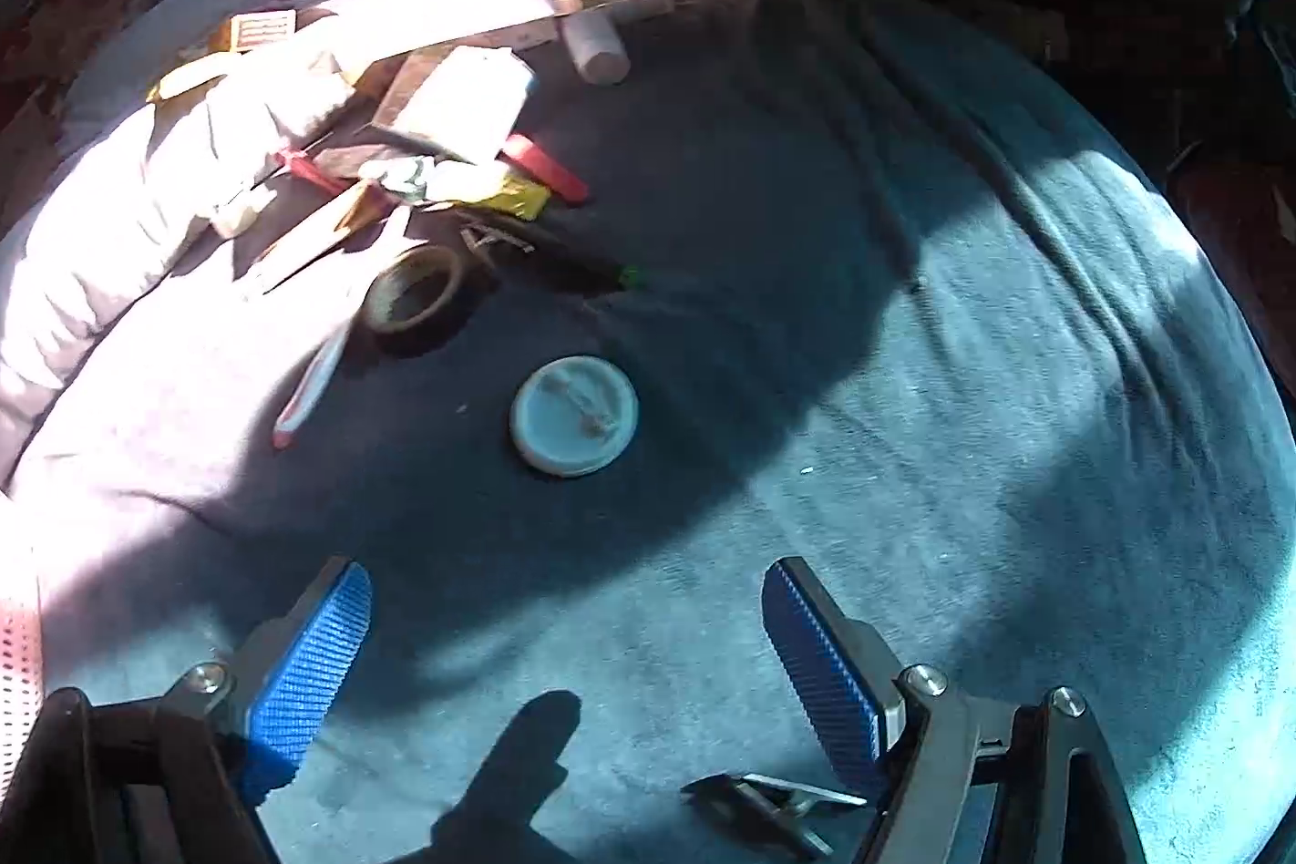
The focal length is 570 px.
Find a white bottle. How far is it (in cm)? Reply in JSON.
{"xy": [595, 46], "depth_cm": 27.0}
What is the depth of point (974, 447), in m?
0.156
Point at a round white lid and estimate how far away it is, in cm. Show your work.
Position in the image: (573, 415)
Edges: (509, 417), (639, 417)
Size in the image = 639 - 509 = 130 px
Real size ≈ 4.6 cm
Distance = focal length · real size / size in the image = 570 · 4.6 / 130 = 20.2 cm
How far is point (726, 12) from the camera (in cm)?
27.1
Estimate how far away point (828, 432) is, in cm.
17.4
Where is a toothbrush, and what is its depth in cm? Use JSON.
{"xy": [310, 382], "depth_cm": 23.1}
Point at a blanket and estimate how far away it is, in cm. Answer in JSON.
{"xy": [932, 450], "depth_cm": 16.0}
